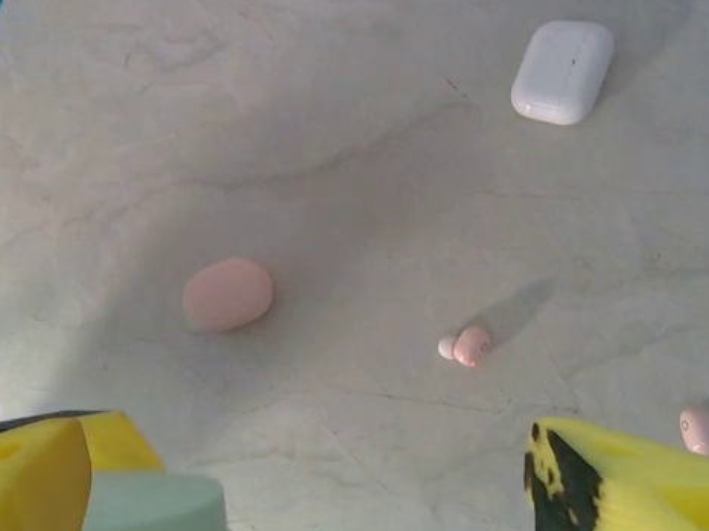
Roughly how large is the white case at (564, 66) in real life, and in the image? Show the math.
Actual span ≈ 5.9 cm
Edge pixels: (544, 121), (581, 21)
Apparent span = √((581 - 544)² + (121 - 21)²) = 107 px
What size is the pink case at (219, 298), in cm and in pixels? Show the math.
Actual span ≈ 6.2 cm
Edge pixels: (185, 311), (272, 280)
Apparent span = √((272 - 185)² + (311 - 280)²) = 92 px
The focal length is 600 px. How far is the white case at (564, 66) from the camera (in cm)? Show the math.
Depth = focal length · actual span / apparent span = 600 · 5.9 / 107 = 33.1 cm
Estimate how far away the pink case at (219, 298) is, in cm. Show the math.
Depth = focal length · actual span / apparent span = 600 · 6.2 / 92 = 40.4 cm
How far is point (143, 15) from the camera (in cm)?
52.7
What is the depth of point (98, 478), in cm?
13.6
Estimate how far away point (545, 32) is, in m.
0.338
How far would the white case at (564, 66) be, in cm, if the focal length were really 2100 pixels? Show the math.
Depth = focal length · actual span / apparent span = 2100 · 5.9 / 107 = 115.8 cm
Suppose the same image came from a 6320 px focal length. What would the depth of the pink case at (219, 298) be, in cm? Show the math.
Depth = focal length · actual span / apparent span = 6320 · 6.2 / 92 = 425.9 cm
